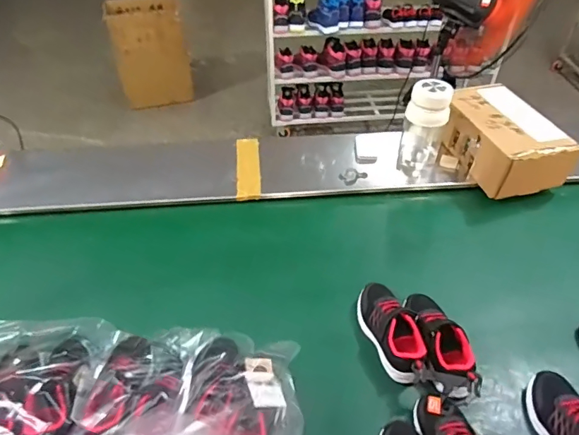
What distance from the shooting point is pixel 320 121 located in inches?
85.45

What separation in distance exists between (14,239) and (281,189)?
621 mm

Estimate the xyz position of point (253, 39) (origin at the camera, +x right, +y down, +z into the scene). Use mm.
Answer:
(-226, -1107, 2732)

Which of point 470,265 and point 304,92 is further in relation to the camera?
point 304,92

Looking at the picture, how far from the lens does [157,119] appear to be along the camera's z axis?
225.0cm

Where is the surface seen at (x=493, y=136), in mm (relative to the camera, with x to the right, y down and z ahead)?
(448, -178, 969)

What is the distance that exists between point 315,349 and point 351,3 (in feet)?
4.731

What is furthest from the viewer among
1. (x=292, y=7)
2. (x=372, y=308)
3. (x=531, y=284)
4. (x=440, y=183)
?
(x=292, y=7)

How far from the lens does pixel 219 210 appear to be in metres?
1.028

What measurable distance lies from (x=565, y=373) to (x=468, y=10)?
3.768 ft

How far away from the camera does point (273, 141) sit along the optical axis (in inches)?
45.63

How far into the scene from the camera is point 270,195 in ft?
3.385

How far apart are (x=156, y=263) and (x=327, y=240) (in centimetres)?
40.0

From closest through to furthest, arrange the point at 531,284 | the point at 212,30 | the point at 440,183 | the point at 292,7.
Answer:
the point at 531,284 < the point at 440,183 < the point at 292,7 < the point at 212,30

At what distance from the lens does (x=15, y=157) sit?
1.099 meters

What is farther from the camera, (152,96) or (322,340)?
(152,96)

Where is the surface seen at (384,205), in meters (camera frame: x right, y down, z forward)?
(0.220, -0.027, 1.020)

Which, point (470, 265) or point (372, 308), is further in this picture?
point (470, 265)

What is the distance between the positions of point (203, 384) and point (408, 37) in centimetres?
174.6

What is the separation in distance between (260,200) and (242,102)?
1.810 metres

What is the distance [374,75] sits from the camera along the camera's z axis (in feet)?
6.592

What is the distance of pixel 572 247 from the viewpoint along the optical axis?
96.0 centimetres

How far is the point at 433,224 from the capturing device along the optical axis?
0.974 metres
